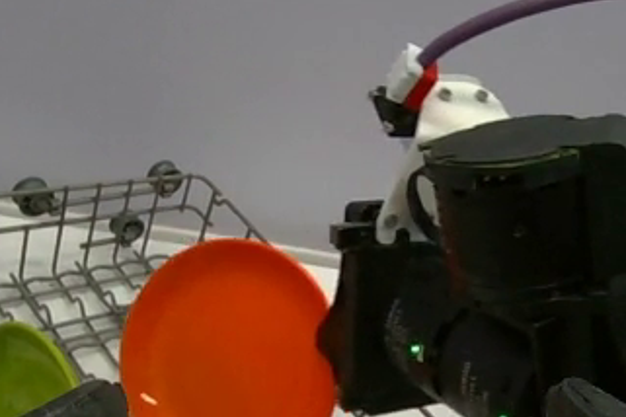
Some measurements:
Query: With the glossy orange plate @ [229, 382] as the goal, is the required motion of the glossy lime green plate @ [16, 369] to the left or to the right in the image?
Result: Right.
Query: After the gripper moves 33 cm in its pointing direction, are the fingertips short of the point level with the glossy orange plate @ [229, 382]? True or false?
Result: False.
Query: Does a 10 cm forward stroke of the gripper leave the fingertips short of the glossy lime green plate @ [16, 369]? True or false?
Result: True.
